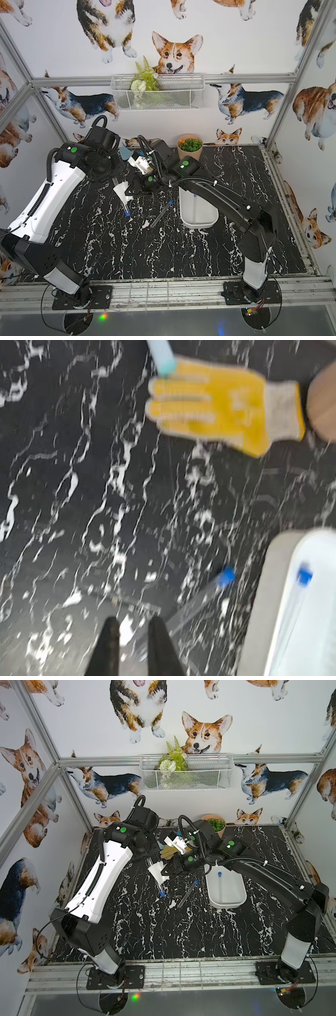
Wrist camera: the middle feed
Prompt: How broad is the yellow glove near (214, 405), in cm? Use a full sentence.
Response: The physical width of the yellow glove near (214, 405) comes out to 10.6 centimeters.

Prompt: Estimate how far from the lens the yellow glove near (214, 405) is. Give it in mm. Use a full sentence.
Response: The z-distance from the camera to the yellow glove near (214, 405) is 387 millimeters.

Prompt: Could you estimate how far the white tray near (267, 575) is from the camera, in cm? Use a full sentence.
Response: From the lens, the white tray near (267, 575) is about 38.3 centimeters away.

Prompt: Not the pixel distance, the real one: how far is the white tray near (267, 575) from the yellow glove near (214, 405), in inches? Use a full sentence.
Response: The estimated distance from the yellow glove near (214, 405) to the white tray near (267, 575) is 8.8 inches.

